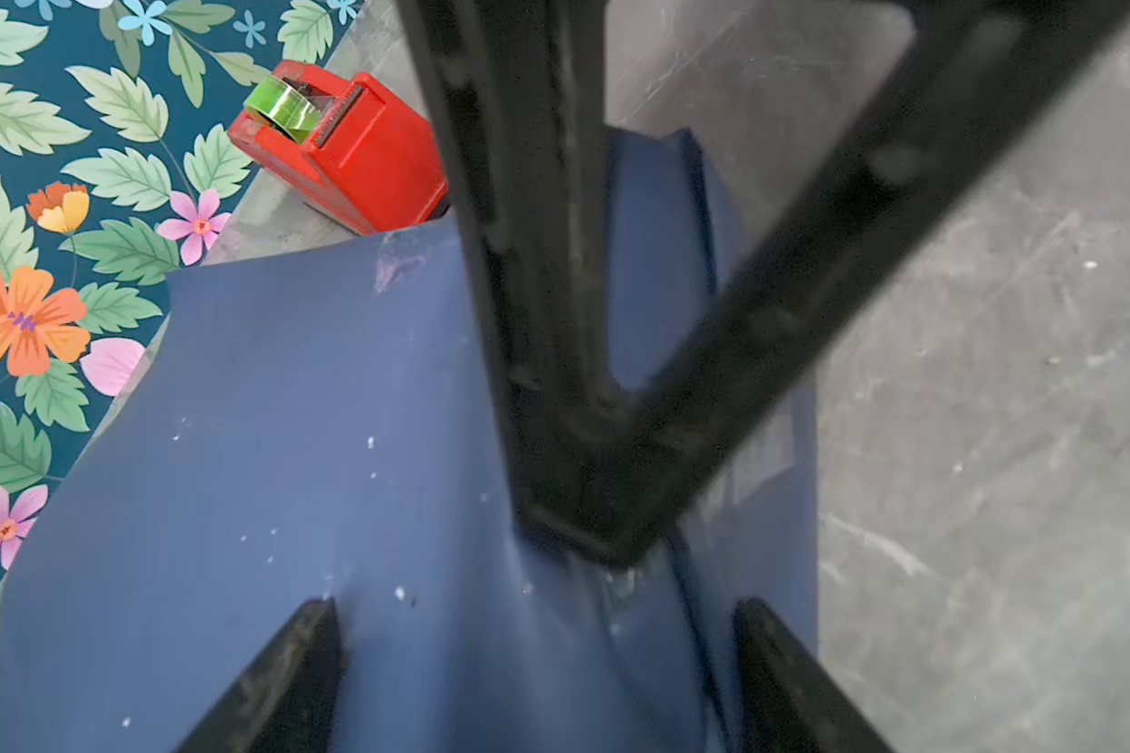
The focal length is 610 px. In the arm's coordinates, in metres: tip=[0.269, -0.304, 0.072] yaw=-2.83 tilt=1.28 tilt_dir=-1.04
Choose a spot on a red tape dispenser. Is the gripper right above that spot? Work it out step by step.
Red tape dispenser: pixel (354, 143)
Going straight down, the gripper lands at: (704, 708)
Gap right in the image ≈ -0.095 m
Gap up in the image ≈ 0.202 m
Image right, in the arm's axes = (cos(yaw), sin(yaw)) = (cos(-2.83), sin(-2.83)) = (-0.952, -0.307)
Image up, in the arm's axes = (-sin(yaw), cos(yaw)) = (0.307, -0.952)
Move = gap right · image right + gap up · image up = -0.095 · (-0.952, -0.307) + 0.202 · (0.307, -0.952) = (0.152, -0.163) m
Target = tip + move = (0.269, -0.304) + (0.152, -0.163) = (0.421, -0.467) m
Length of the move = √(0.152² + (-0.163)²) = 0.223 m
Lined up (within 0.02 m)? 0.223 ≥ 0.02, so no
